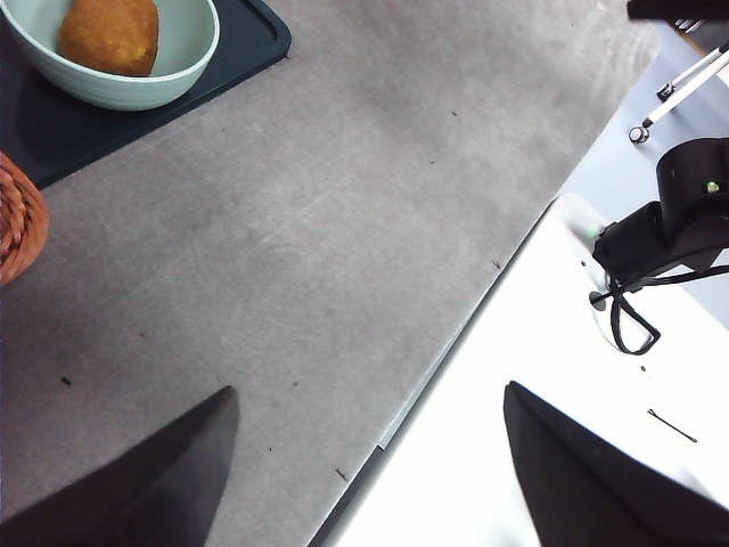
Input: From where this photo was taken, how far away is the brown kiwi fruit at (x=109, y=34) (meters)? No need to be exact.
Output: 0.31 m
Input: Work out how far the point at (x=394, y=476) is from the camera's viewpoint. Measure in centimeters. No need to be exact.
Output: 33 cm
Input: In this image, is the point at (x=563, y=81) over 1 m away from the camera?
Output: No
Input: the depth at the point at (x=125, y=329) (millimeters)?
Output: 291 mm
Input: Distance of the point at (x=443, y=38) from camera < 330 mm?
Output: No
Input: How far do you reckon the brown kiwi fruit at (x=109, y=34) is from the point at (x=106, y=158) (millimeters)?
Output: 74 mm
